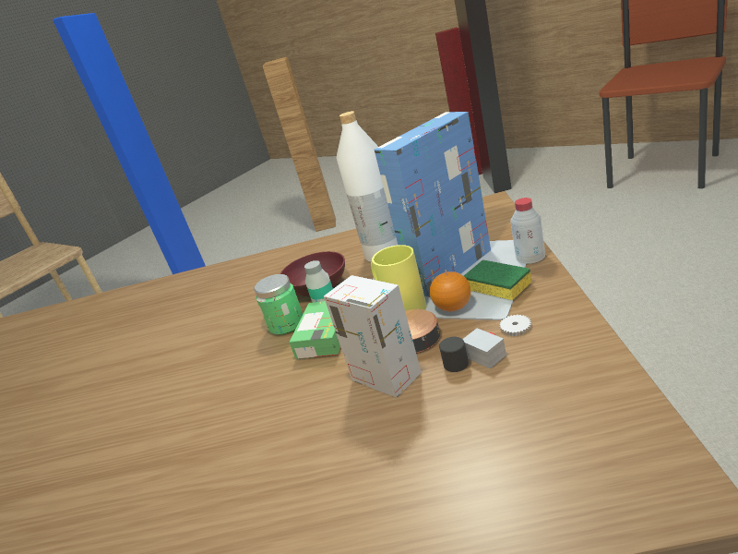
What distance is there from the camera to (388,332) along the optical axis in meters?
0.782

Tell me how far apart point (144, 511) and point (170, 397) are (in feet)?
0.806

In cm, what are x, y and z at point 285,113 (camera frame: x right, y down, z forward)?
(-42.0, -82.4, 283.1)

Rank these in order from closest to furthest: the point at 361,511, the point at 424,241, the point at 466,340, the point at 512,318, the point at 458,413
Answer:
the point at 361,511, the point at 458,413, the point at 466,340, the point at 512,318, the point at 424,241

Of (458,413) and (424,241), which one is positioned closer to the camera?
(458,413)

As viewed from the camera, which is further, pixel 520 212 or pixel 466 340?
pixel 520 212

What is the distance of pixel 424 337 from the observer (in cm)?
88.6

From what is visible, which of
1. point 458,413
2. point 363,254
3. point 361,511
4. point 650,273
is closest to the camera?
point 361,511

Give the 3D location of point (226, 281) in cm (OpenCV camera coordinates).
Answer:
(-33.8, 1.0, 133.3)

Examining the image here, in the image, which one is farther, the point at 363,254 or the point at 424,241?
the point at 363,254

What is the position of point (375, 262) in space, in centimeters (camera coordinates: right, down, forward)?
(1.2, -2.5, 98.2)

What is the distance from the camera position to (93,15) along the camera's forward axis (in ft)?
7.499

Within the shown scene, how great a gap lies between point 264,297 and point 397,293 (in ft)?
1.070

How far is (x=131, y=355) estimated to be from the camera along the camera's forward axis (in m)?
1.129

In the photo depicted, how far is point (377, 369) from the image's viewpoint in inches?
31.99

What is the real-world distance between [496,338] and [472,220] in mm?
313

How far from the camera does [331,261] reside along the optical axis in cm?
121.4

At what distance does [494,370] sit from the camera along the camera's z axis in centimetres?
81.7

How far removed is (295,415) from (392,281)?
0.890 ft

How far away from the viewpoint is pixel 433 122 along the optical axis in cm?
99.7

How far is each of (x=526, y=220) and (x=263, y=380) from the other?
540 millimetres

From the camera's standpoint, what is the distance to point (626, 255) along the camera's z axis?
2.136m

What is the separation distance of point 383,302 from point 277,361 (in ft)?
0.994
